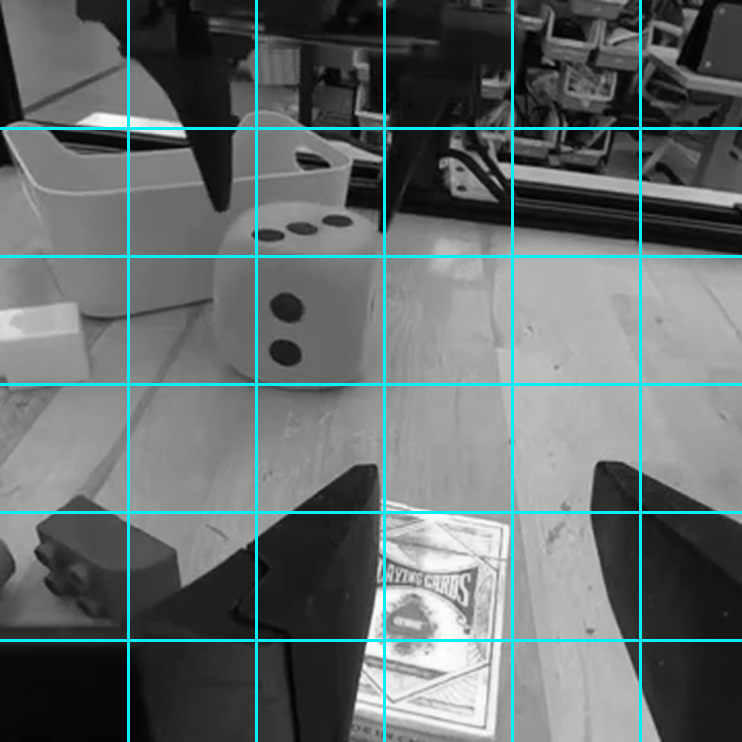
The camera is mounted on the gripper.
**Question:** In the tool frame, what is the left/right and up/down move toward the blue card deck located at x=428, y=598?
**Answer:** 0.8 centimeters left and 10.6 centimeters down in the gripper frame.

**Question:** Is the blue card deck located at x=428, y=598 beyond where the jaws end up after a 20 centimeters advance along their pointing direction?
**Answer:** no

